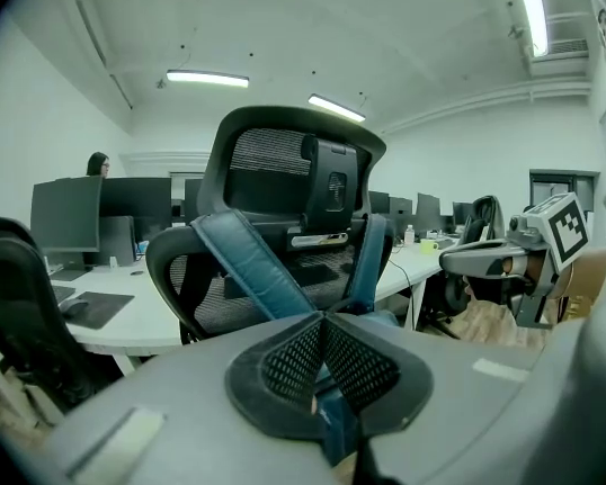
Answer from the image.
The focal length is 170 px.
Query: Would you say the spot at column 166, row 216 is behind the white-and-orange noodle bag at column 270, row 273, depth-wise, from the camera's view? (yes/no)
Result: I don't see the white-and-orange noodle bag anywhere in the frame.
Query: Where in the image can you see a chair?
Result: column 269, row 168
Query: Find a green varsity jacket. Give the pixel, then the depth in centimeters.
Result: The camera can't see the green varsity jacket from here.
